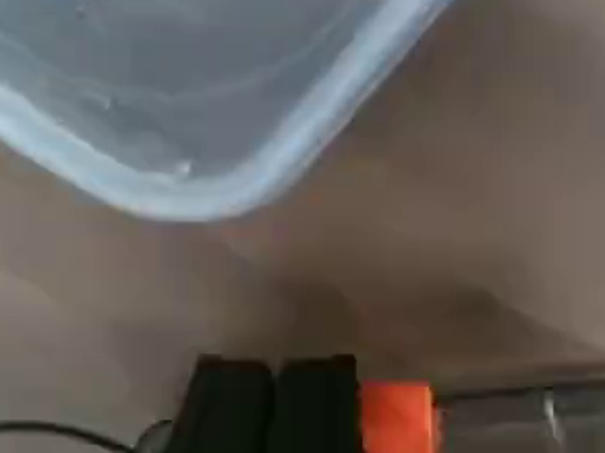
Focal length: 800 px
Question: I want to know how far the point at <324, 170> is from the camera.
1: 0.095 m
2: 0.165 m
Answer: 2

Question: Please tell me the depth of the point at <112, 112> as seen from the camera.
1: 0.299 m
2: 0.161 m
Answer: 2

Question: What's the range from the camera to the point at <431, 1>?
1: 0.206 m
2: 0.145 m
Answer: 2

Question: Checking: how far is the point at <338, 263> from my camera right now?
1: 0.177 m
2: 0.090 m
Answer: 1

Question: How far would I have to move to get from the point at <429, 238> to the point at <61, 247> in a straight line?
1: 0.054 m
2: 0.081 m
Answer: 2

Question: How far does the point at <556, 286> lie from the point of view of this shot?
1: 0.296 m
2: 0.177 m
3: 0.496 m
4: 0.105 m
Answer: 2

